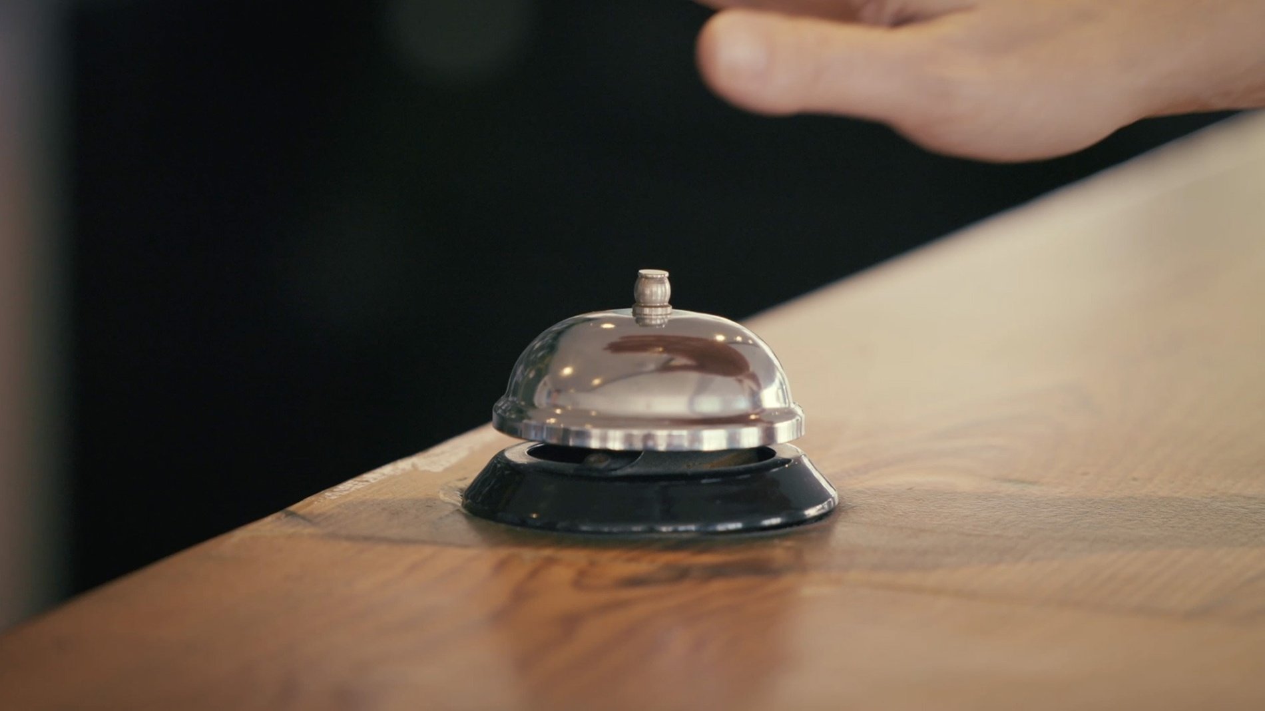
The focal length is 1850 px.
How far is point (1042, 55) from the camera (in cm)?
44.0
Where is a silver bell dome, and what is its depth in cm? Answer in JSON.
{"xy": [649, 381], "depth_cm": 41.7}
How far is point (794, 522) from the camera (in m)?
0.418
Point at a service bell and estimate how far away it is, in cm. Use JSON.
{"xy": [648, 429], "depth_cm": 40.9}
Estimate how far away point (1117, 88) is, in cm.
45.2
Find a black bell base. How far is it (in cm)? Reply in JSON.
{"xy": [649, 490], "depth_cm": 41.2}
